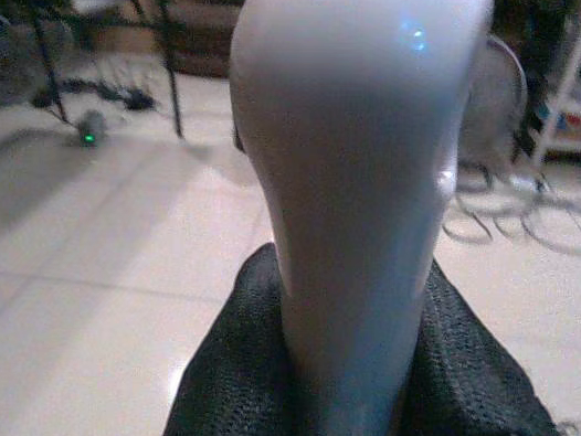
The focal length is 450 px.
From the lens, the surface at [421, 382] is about 6.2 centimetres away.
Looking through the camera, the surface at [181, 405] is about 6.0 centimetres away.
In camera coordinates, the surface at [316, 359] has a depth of 6.2 centimetres.
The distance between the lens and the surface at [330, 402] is 6.1 centimetres.
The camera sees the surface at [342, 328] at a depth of 5.8 centimetres.
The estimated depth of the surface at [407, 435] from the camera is 6.2 centimetres.
